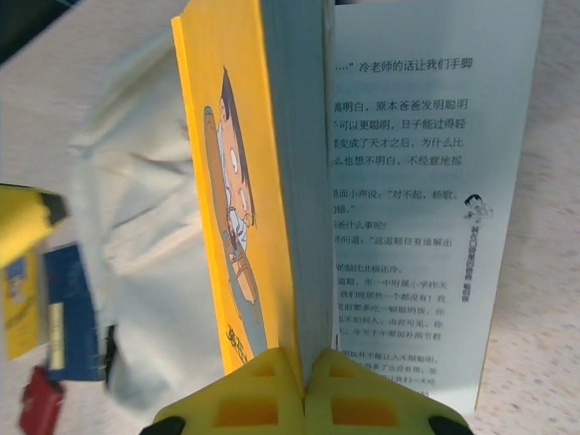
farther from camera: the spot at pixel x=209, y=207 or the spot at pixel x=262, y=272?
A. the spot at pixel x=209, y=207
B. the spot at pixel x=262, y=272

A.

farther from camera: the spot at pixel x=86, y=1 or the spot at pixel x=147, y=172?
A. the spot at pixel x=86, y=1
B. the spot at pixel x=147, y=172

A.

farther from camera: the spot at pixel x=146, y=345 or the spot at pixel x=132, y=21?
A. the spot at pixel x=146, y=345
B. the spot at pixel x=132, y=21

B.

